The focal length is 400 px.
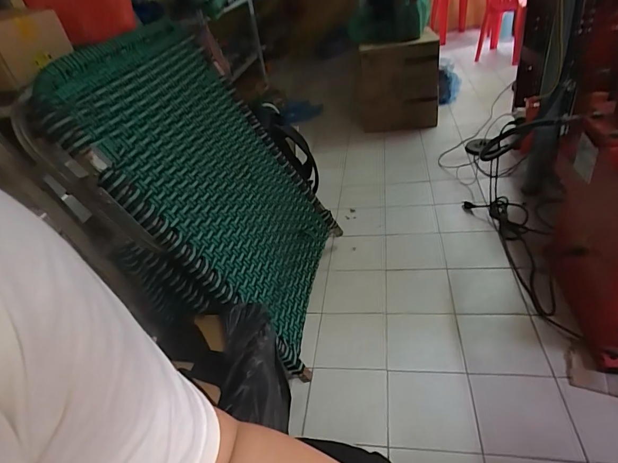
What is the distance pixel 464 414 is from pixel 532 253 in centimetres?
70.7

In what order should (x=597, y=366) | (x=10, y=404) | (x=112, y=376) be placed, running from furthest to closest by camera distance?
(x=597, y=366), (x=112, y=376), (x=10, y=404)

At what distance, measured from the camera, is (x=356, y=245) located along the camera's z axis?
1.579m

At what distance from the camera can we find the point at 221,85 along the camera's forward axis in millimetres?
1219

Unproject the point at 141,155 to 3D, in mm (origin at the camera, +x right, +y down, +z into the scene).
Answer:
(-354, -161, 847)

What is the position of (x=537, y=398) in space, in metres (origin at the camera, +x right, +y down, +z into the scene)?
(0.550, 0.402, 0.966)

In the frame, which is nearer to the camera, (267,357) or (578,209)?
(267,357)

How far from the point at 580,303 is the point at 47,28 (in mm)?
1526

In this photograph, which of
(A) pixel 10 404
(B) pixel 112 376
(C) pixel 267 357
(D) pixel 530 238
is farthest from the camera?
(D) pixel 530 238

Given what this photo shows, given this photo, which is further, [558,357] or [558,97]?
[558,97]

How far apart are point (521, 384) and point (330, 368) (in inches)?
19.09

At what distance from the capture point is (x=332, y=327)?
1.248 metres

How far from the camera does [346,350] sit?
1.162m

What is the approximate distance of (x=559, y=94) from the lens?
1.517 metres

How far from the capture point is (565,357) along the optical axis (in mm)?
1043

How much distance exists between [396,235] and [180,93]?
0.950 metres

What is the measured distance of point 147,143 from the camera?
87.8cm

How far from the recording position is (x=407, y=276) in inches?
55.13

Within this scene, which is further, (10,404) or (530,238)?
(530,238)

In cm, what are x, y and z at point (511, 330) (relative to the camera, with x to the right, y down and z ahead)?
(58.6, 28.6, 115.8)

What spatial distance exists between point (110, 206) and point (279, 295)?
19.07 inches

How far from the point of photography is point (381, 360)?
111.9cm

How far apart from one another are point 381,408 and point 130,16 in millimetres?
1279
